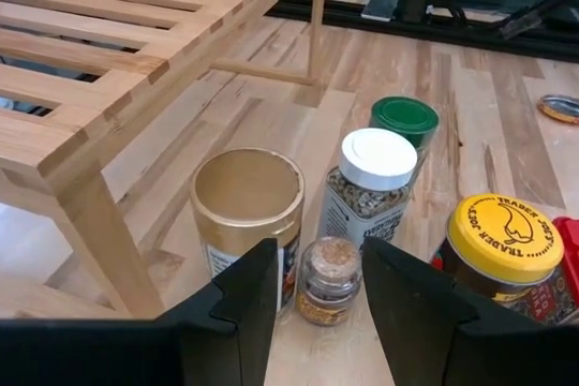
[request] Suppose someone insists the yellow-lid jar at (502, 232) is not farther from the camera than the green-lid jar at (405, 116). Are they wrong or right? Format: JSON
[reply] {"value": "right"}
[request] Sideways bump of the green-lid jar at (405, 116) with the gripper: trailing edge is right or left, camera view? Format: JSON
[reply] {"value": "left"}
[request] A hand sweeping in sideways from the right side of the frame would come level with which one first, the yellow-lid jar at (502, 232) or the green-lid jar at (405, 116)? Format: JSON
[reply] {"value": "the yellow-lid jar"}
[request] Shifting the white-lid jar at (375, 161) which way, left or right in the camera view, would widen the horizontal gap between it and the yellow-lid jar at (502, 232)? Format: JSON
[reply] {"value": "left"}
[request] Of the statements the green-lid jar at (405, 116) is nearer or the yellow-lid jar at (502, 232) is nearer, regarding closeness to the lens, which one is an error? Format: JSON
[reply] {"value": "the green-lid jar is nearer"}
